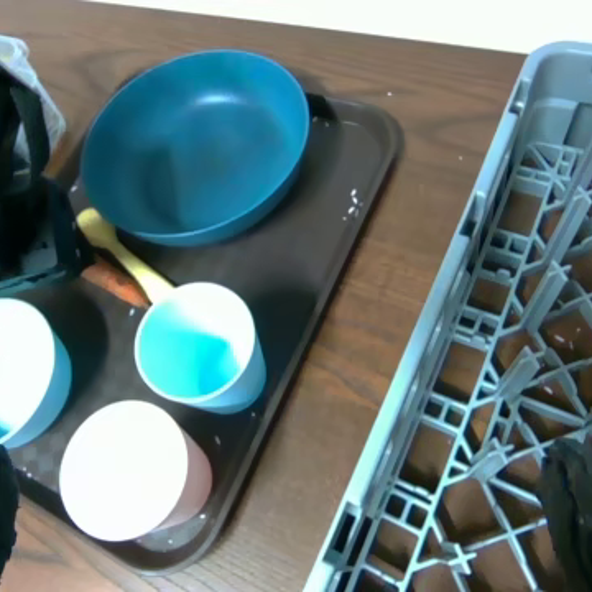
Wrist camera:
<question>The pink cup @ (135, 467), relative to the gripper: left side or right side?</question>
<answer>left</answer>
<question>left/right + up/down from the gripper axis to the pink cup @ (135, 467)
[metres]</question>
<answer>0.077m left, 0.146m down</answer>
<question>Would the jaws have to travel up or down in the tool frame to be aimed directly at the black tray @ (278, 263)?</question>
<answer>down</answer>
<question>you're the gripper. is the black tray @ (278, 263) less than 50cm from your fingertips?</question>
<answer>yes</answer>
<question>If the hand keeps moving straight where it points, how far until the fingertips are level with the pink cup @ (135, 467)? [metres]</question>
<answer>0.163m</answer>
